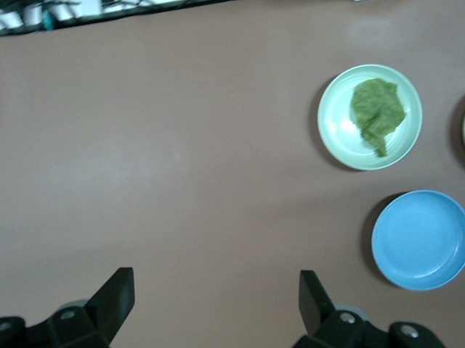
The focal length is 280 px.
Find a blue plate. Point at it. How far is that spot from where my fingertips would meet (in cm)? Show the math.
Where the fingertips would meet: pixel (217, 283), depth ≈ 16.4 cm
Blue plate: pixel (426, 239), depth ≈ 55.9 cm
Forward = object depth − fingertip depth = 55.9 − 16.4 = 39.5 cm
Right of the fingertips ≈ 39.3 cm
Down from the fingertips ≈ 6.3 cm
Straight-line distance = √(forward² + right² + down²) = √(39.5² + 39.3² + 6.3²) = 56.1 cm
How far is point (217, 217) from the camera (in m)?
0.559
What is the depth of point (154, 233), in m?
0.558
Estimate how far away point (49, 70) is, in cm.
54.0
